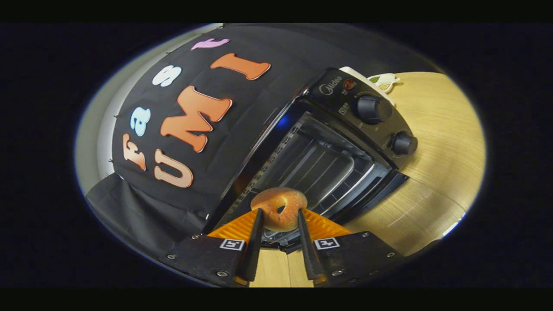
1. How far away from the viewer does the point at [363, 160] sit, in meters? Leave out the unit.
0.173
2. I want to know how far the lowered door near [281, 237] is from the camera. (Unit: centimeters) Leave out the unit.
22.7
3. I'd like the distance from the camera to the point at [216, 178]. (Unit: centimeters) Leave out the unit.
62.6
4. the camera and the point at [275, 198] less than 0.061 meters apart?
No
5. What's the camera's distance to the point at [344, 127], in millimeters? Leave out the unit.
127
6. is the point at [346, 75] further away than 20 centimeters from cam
No
